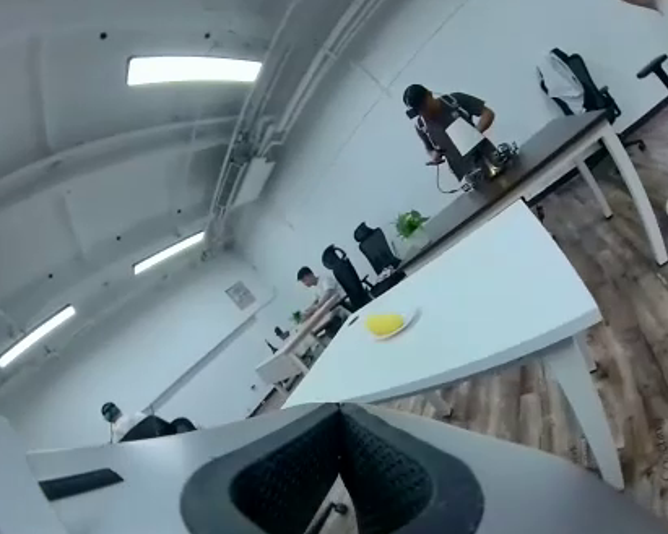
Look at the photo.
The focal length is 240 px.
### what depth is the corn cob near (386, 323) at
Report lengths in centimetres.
Somewhere near 63.1 centimetres.

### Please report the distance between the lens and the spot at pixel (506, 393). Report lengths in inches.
About 38.0 inches from the camera.

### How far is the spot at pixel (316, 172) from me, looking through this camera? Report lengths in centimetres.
Close to 378.3 centimetres.

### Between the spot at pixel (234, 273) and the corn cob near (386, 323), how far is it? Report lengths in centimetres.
~541.1 centimetres

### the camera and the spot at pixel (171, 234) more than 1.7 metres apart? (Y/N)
Y

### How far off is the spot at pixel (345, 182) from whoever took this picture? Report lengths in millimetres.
Estimated at 3612 millimetres.

